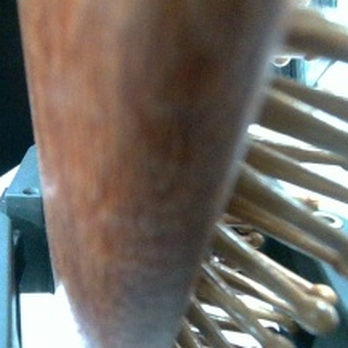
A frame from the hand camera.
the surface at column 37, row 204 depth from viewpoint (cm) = 7.9
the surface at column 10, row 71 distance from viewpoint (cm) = 107.5
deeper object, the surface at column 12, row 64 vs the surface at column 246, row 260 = surface at column 12, row 64
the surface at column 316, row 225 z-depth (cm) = 5.8
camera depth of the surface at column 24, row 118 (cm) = 116.1
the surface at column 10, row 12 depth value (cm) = 101.3
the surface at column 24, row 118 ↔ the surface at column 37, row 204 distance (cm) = 120.7
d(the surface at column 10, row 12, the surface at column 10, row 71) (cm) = 18.2
